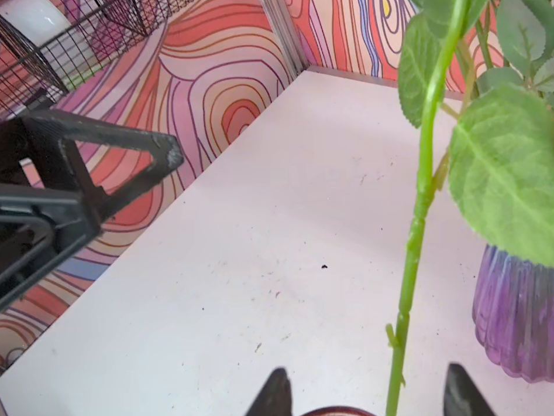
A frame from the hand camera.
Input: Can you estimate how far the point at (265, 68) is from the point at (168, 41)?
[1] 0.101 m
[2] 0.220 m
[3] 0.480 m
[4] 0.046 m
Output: 2
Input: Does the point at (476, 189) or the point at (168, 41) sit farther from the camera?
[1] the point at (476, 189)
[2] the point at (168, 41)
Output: 2
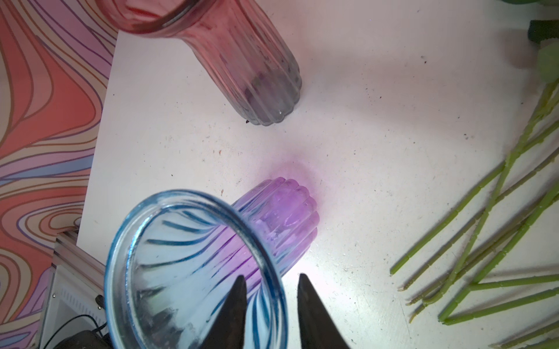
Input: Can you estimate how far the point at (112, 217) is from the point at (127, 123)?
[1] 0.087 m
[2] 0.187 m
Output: 2
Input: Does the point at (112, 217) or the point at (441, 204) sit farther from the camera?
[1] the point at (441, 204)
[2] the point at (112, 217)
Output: 2
